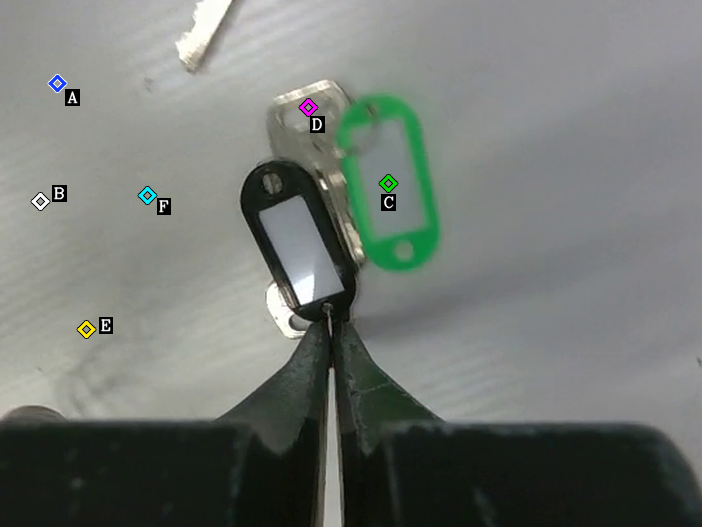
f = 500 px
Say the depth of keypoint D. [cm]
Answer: 13.4 centimetres.
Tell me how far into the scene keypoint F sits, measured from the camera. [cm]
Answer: 14.6 centimetres.
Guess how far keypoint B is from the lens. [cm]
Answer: 15.0 centimetres.
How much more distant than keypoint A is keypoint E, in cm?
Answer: 2.2 centimetres.
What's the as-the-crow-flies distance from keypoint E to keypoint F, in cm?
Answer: 5.2 centimetres.
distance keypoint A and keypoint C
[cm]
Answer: 9.7 centimetres.
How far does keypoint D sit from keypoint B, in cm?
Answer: 8.8 centimetres.
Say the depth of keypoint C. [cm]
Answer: 13.8 centimetres.
